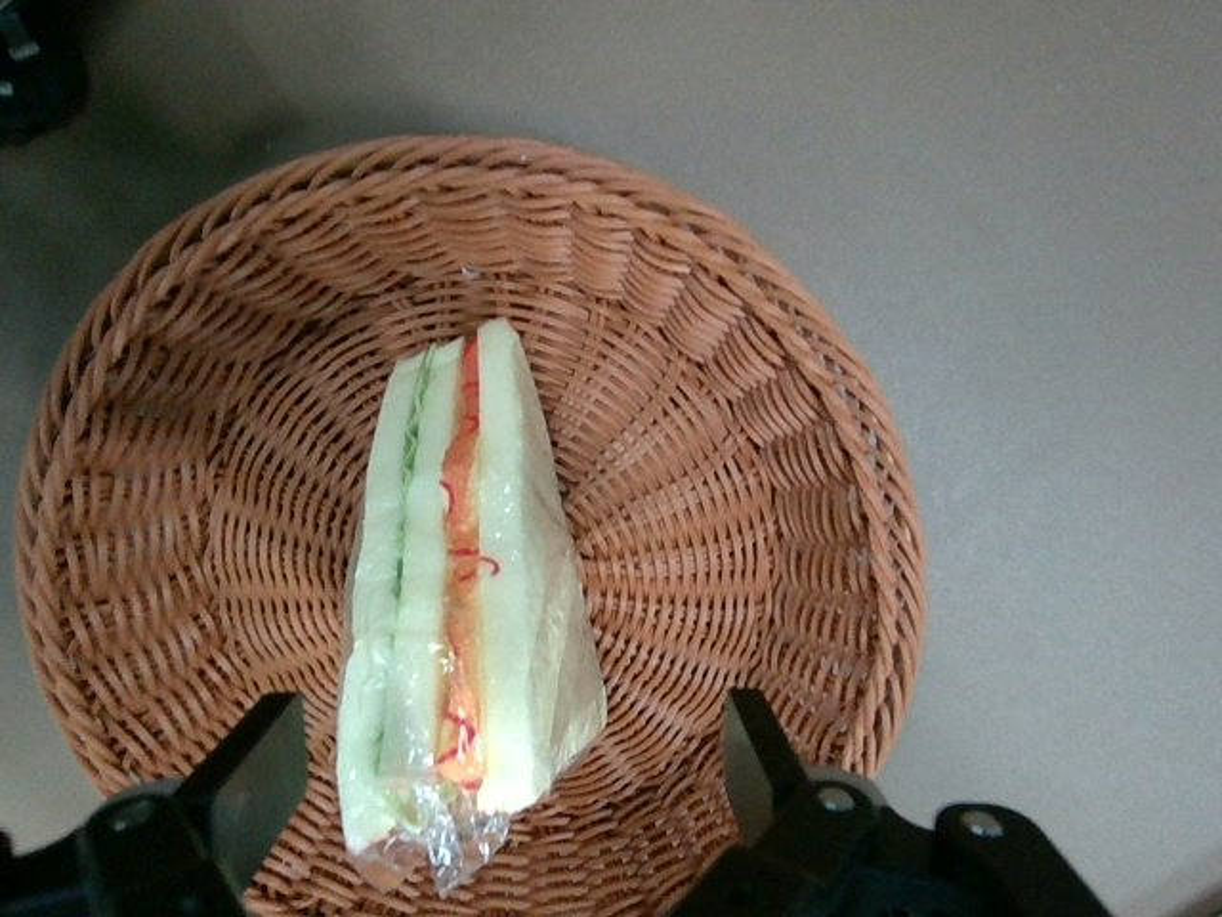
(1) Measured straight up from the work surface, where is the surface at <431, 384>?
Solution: 4cm
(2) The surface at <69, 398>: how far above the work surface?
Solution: 5cm
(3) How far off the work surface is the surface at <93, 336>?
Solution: 6cm
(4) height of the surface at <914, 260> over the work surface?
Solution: 0cm
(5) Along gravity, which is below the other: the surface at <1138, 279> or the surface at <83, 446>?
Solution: The surface at <1138, 279>
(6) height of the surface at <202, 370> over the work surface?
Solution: 3cm
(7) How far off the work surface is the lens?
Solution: 28cm
